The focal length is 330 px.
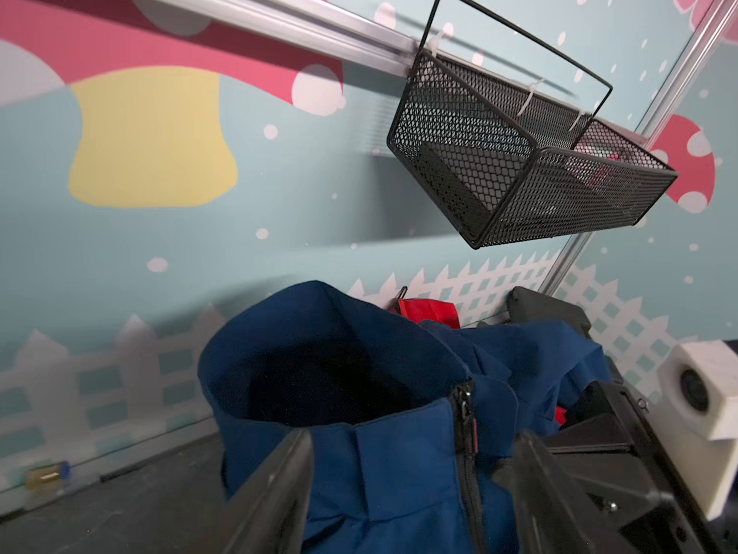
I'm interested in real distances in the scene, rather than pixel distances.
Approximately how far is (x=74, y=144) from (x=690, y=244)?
92.7 centimetres

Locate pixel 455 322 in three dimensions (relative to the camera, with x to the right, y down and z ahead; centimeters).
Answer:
(15.4, 7.3, 55.5)

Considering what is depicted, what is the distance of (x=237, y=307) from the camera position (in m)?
0.380

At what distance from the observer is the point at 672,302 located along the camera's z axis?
2.058 ft

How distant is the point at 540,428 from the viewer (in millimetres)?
352

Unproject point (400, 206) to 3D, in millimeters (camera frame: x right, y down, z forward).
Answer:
(44, -87, 423)

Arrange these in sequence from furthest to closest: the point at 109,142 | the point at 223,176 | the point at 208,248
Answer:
the point at 208,248 > the point at 223,176 > the point at 109,142

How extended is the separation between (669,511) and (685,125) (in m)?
0.762

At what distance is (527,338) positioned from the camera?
0.416 meters

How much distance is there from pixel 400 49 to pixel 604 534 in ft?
1.003

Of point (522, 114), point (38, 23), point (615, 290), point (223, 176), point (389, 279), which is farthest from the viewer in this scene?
point (615, 290)

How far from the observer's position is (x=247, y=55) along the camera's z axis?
252 millimetres

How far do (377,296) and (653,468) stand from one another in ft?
1.232

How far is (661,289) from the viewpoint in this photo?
2.104 ft

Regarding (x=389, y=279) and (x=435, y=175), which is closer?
(x=435, y=175)

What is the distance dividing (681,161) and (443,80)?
2.241ft

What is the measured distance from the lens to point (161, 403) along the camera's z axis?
1.310 feet

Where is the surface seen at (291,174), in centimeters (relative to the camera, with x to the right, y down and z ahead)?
(-7.3, -9.4, 32.5)

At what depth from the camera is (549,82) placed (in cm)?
43.1

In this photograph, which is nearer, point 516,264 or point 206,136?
point 206,136

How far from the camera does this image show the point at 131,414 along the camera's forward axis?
386 mm

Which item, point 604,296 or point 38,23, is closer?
point 38,23

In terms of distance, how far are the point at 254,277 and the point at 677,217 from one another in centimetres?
81.4
